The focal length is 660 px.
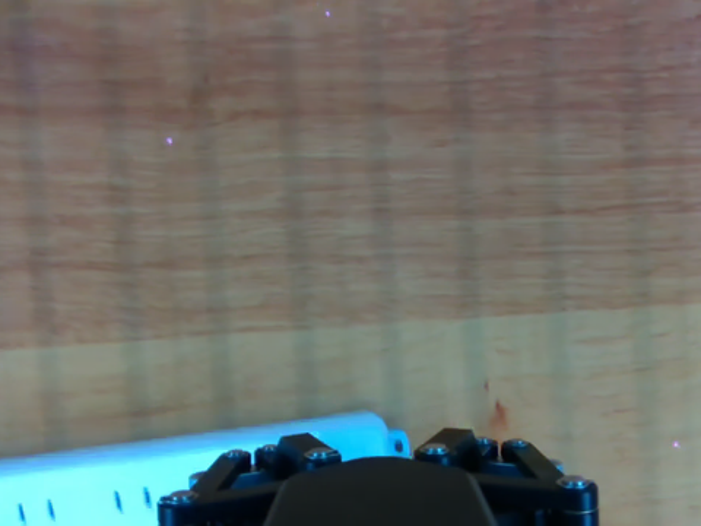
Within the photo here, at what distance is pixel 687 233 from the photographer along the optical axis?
30.4cm

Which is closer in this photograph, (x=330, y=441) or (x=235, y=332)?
(x=330, y=441)

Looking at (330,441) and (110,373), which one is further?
(110,373)

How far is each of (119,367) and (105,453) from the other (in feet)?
0.133

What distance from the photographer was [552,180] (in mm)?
306

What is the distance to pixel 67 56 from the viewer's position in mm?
312

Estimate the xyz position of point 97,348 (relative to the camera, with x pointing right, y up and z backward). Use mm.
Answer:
(-119, -40, -316)

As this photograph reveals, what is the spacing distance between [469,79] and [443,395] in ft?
0.487

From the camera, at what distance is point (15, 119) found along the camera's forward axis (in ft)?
1.028

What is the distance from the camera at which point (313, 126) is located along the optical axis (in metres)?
0.309

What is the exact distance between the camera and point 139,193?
0.313m

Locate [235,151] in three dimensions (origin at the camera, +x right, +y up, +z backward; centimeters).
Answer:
(-5.3, 5.2, -31.0)

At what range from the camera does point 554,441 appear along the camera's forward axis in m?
0.310

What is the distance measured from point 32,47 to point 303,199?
14.1 cm

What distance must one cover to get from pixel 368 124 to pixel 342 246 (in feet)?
0.189

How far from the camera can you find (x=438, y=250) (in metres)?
0.309

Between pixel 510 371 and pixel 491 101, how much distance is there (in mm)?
127

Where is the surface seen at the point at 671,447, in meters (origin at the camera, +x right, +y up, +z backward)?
(0.153, -0.088, -0.309)

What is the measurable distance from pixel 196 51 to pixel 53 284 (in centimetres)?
12.7

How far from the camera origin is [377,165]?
30.8 centimetres

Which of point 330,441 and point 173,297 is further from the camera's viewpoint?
point 173,297
